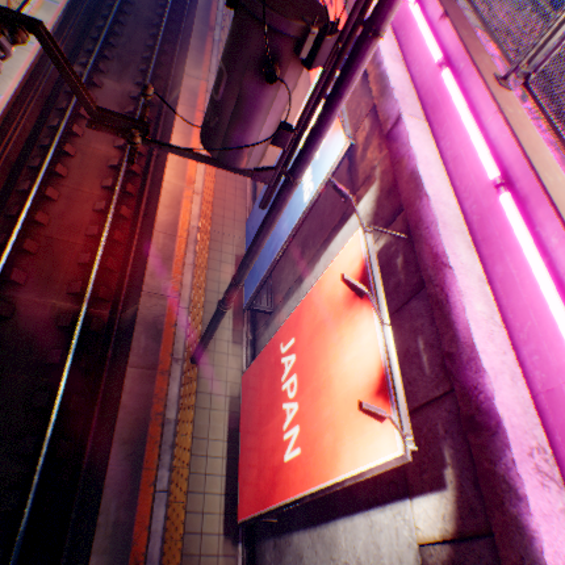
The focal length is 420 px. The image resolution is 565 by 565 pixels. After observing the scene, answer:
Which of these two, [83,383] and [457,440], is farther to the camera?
[83,383]

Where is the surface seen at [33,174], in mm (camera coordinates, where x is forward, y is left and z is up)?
(12126, 7268, 3119)

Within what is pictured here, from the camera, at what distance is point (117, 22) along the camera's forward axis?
60.7 ft

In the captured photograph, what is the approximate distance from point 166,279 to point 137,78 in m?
10.6

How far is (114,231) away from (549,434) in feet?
37.3

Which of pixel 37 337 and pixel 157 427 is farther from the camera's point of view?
pixel 37 337

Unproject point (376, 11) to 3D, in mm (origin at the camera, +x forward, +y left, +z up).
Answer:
(4014, -834, 2425)

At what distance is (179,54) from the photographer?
19003 millimetres

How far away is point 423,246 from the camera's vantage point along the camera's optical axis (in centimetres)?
460

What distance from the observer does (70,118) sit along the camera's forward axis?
45.3 feet

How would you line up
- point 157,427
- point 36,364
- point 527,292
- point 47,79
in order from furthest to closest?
point 47,79
point 36,364
point 157,427
point 527,292

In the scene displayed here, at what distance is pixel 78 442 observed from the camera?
8.52 m

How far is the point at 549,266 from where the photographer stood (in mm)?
3782

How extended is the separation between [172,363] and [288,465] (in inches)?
181

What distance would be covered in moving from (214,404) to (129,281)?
4.28 m

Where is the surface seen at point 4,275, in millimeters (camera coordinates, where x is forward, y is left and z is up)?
(9841, 6712, 151)

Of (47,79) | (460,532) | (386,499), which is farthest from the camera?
(47,79)

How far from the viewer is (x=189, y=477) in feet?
25.8

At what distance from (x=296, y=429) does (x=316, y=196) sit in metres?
3.48

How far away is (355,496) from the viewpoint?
496cm

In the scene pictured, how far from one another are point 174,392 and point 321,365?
4.76m

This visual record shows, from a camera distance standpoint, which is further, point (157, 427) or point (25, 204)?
point (25, 204)

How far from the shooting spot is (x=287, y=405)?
19.0 ft
